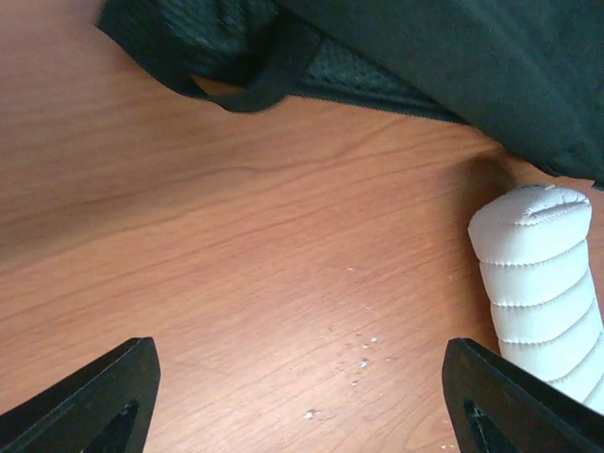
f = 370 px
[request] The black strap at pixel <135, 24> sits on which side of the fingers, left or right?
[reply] left
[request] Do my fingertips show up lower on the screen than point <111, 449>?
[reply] no
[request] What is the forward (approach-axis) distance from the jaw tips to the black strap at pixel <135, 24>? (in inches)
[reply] ~4 inches
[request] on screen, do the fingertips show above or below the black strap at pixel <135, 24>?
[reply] below
